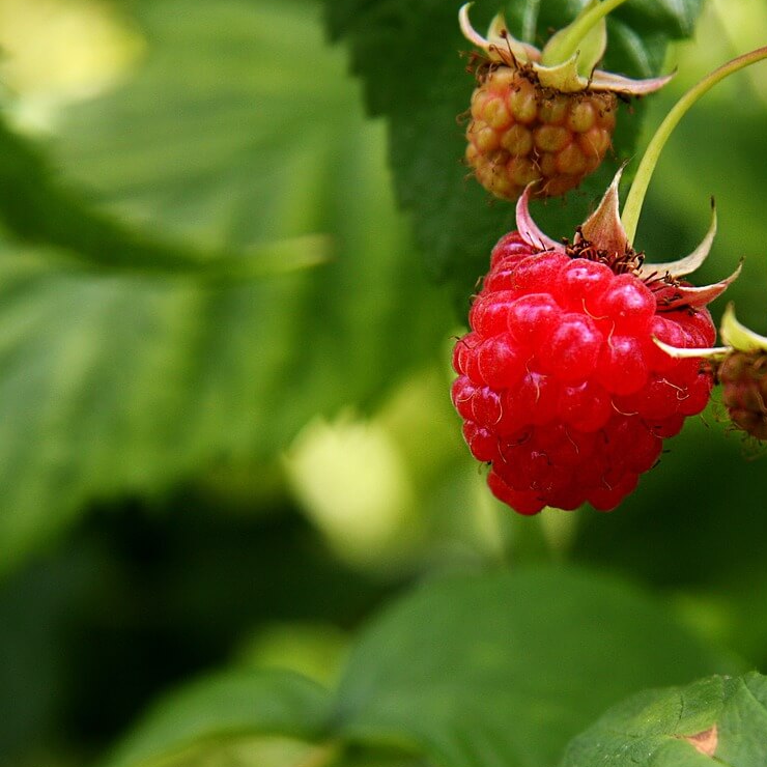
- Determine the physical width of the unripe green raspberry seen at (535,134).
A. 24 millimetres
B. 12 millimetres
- B. 12 millimetres
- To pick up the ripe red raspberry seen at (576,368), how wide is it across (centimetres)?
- 2.0 centimetres
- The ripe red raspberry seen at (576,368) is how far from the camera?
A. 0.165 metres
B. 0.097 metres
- A. 0.165 metres
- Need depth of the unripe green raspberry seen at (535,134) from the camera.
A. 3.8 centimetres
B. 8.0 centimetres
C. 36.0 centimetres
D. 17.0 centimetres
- D. 17.0 centimetres
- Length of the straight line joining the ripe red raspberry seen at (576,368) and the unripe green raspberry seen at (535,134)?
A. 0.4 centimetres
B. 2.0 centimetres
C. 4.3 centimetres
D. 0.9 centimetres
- B. 2.0 centimetres
